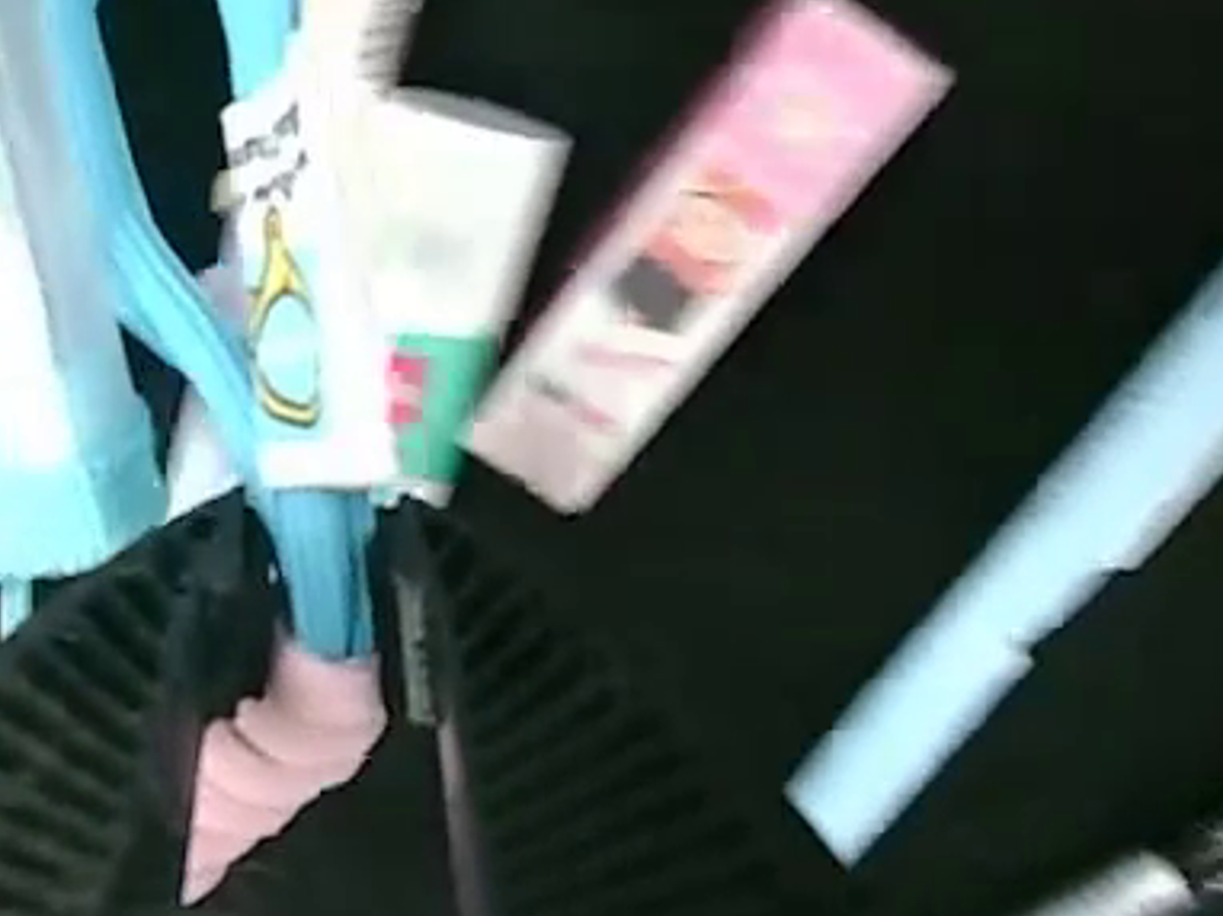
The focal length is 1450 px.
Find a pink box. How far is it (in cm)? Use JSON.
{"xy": [712, 245], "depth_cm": 15.4}
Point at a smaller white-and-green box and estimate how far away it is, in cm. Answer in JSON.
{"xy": [456, 293], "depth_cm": 15.7}
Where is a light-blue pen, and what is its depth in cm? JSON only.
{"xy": [1128, 504], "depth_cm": 17.4}
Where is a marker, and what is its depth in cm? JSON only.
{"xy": [1192, 866], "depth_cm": 18.9}
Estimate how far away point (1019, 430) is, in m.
0.175
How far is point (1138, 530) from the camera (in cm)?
17.5
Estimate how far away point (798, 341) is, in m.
0.174
